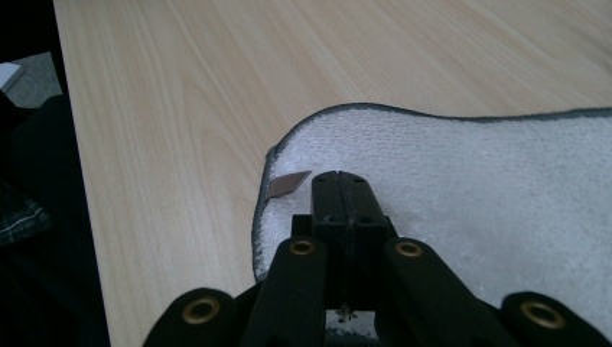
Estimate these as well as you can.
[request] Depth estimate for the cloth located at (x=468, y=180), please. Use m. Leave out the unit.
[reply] 0.129
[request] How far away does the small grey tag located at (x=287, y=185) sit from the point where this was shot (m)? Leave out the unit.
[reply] 0.141
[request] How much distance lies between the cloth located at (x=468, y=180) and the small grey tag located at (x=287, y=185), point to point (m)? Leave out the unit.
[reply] 0.076
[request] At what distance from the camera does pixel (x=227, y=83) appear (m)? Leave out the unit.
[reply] 0.175
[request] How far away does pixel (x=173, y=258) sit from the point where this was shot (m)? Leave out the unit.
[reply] 0.136
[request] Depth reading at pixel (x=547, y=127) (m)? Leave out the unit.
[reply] 0.132
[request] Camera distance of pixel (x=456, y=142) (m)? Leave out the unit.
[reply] 0.136
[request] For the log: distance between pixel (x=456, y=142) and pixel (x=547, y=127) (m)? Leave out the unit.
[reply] 0.037
